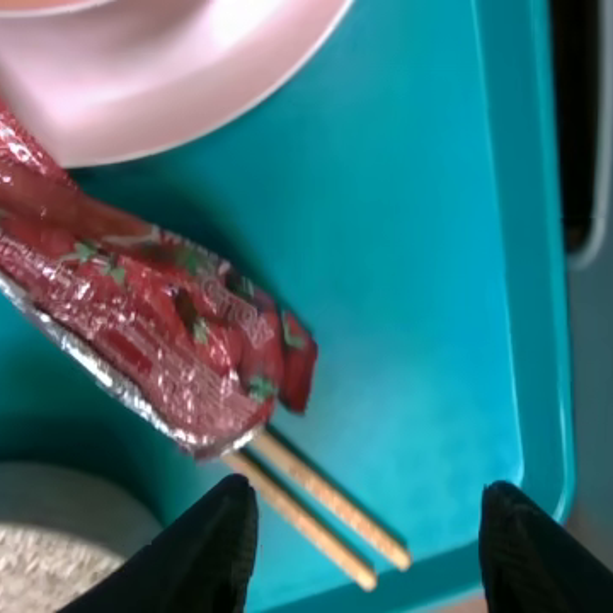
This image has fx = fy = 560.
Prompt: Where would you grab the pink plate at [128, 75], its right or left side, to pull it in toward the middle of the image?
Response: right

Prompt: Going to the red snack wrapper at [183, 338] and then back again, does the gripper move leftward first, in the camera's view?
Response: yes

